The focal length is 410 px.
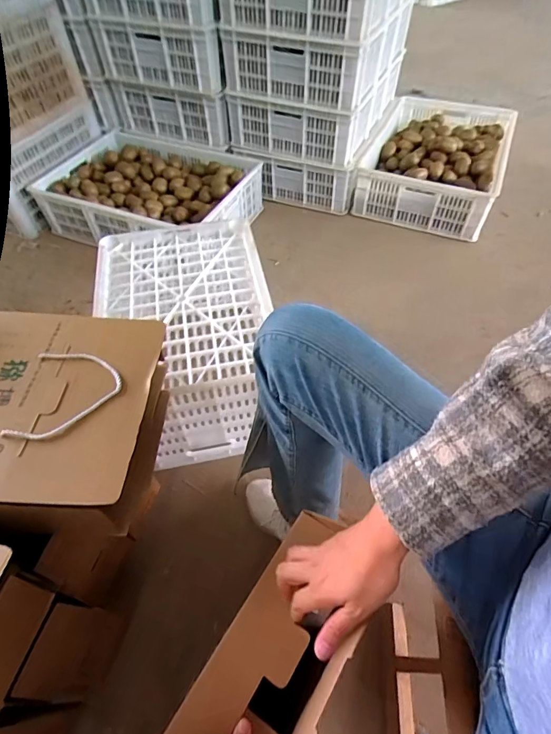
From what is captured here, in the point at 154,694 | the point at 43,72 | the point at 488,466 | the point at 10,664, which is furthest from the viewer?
the point at 43,72

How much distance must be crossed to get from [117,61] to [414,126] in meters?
0.97

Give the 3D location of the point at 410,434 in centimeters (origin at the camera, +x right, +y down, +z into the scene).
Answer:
(14.3, 7.1, 43.9)

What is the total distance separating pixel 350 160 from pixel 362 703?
1.29 m

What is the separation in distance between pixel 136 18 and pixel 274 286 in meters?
0.82

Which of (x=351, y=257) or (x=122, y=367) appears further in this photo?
(x=351, y=257)

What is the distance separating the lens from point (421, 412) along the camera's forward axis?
442 millimetres

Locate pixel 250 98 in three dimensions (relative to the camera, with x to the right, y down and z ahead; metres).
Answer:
(-0.072, -0.770, 1.186)

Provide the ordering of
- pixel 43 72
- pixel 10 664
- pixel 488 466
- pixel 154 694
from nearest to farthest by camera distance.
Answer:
1. pixel 488 466
2. pixel 10 664
3. pixel 154 694
4. pixel 43 72

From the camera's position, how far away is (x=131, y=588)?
0.76 meters

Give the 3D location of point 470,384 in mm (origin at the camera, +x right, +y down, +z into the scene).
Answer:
(188, 16, 399)

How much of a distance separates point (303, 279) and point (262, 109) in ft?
1.63

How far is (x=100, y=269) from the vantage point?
890 mm

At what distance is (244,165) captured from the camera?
1314 millimetres

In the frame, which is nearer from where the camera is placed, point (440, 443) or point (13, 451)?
point (440, 443)

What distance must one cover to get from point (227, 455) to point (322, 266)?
26.53 inches

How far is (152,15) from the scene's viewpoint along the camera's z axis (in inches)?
44.25

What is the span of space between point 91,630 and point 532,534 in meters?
0.71

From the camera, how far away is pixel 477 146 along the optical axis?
4.172 feet

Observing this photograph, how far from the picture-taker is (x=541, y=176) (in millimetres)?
1375

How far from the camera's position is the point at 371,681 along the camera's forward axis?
0.69 meters

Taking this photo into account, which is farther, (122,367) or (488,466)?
(122,367)

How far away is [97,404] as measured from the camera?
1.736 feet
